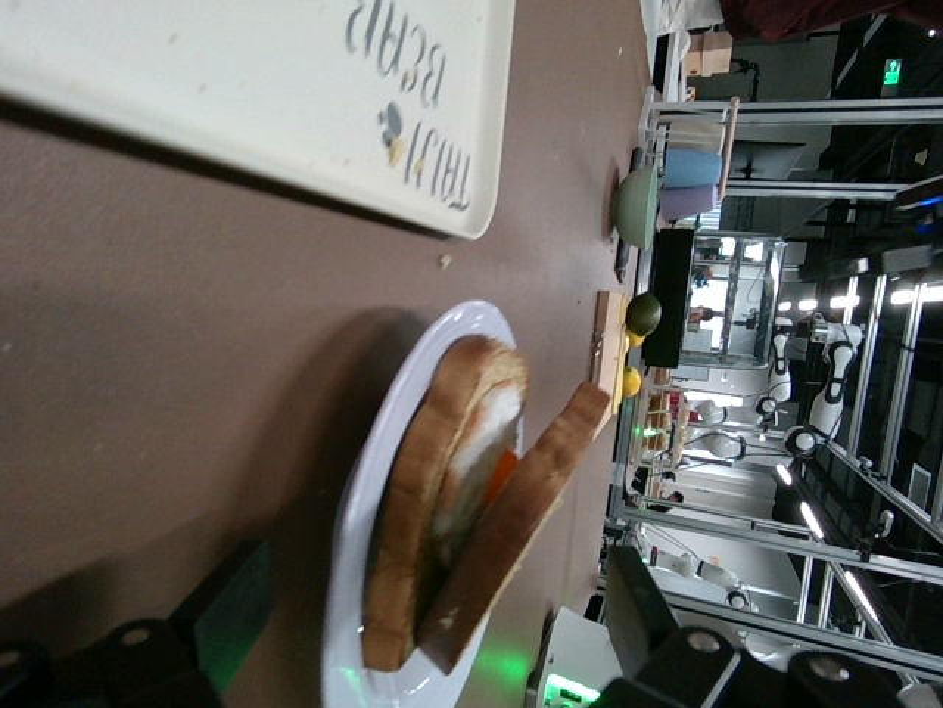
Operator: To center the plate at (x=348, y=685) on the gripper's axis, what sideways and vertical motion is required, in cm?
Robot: It's 3 cm left and 5 cm down.
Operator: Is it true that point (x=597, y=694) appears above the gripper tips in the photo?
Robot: No.
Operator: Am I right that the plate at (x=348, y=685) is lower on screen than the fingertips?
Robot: Yes.
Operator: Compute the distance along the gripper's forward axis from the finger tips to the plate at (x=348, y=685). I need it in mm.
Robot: The plate at (x=348, y=685) is 26 mm ahead.
